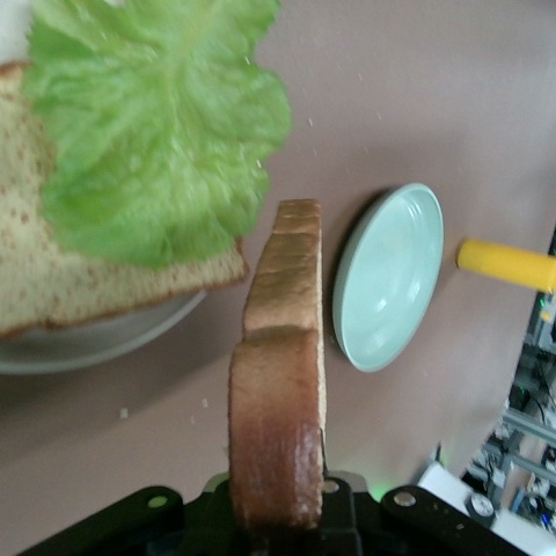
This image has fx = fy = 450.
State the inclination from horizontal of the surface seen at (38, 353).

25°.

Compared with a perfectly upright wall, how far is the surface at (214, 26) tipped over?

76°.

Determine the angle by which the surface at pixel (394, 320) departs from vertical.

72°.

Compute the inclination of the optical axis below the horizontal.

39°.

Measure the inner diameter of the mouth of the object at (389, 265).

7.5 inches.

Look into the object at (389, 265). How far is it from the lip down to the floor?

0.8 inches.

